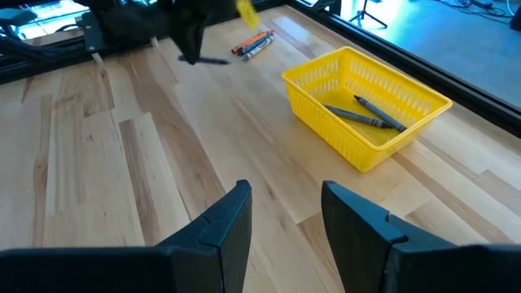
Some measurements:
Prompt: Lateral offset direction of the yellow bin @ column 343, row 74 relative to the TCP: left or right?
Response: Right.

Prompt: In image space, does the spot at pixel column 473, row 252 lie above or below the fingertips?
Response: Below.

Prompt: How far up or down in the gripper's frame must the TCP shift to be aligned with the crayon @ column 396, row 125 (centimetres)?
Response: Down: 3.1 centimetres.

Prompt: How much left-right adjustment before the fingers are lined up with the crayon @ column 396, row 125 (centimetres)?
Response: Right: 14.5 centimetres.

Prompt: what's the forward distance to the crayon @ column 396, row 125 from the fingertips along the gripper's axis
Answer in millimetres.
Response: About 207 millimetres.

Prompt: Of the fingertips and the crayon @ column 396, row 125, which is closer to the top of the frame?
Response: The crayon @ column 396, row 125.

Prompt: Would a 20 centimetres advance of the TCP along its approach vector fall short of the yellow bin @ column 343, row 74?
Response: Yes.

